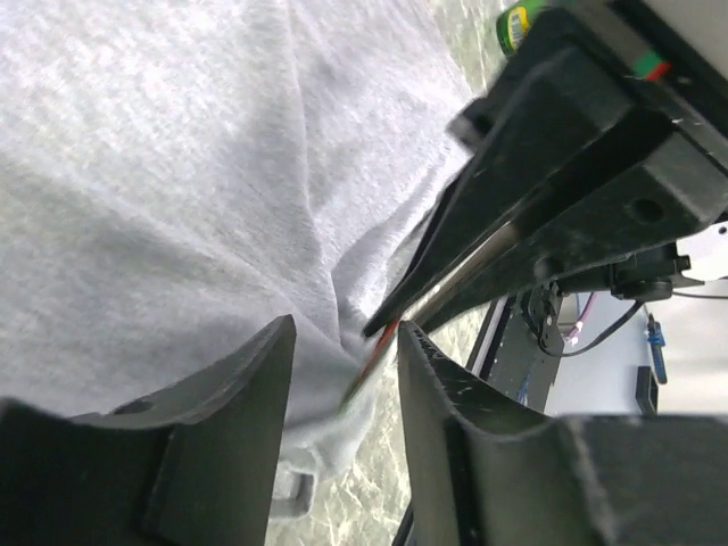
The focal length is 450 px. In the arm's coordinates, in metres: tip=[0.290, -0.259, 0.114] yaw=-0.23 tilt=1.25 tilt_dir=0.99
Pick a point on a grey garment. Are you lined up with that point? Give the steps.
Grey garment: pixel (225, 165)
Spot straight below the gripper: (205, 342)
Offset right in the image ≈ 0.001 m
Offset up in the image ≈ 0.094 m
Image right, in the arm's axes = (cos(yaw), sin(yaw)) = (cos(-0.23), sin(-0.23)) = (0.974, -0.228)
Image up, in the arm's axes = (-sin(yaw), cos(yaw)) = (0.228, 0.974)
Move = offset right · image right + offset up · image up = 0.001 · (0.974, -0.228) + 0.094 · (0.228, 0.974) = (0.022, 0.091) m
Goal = tip + move = (0.290, -0.259) + (0.022, 0.091) = (0.312, -0.168) m
Length of the move = √(0.022² + 0.091²) = 0.094 m
Lined up (within 0.02 m)? 0.094 ≥ 0.02, so no
